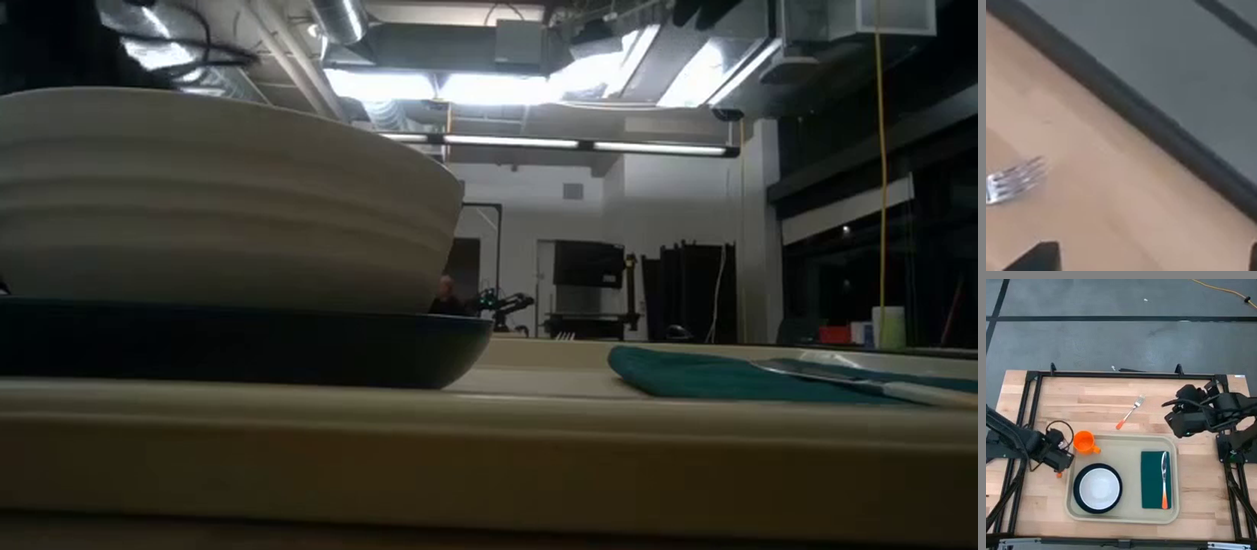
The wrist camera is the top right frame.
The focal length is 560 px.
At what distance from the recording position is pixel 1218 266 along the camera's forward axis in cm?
49.1

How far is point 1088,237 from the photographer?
1.531 ft

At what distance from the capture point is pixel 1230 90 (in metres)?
1.890

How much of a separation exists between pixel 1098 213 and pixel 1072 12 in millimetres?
1441

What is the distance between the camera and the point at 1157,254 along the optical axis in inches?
18.81

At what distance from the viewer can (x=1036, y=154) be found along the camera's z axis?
493 mm

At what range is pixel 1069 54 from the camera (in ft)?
1.814

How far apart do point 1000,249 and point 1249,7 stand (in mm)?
1884

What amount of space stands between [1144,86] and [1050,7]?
1.283 ft

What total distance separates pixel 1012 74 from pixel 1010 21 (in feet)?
0.200

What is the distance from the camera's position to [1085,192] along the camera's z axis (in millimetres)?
488

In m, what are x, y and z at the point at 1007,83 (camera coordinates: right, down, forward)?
(-0.106, -0.047, 0.524)

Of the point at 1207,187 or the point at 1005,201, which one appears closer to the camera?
the point at 1005,201

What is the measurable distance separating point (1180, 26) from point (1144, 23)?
5.26 inches

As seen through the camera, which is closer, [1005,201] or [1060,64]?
[1005,201]

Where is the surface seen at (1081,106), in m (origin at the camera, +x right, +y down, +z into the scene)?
(-0.038, -0.027, 0.536)

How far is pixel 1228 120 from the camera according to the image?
5.976 feet

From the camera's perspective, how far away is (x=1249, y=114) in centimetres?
186.0

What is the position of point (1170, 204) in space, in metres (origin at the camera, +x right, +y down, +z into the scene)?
(0.043, 0.063, 0.508)

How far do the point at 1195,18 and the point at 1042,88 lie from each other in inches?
61.68
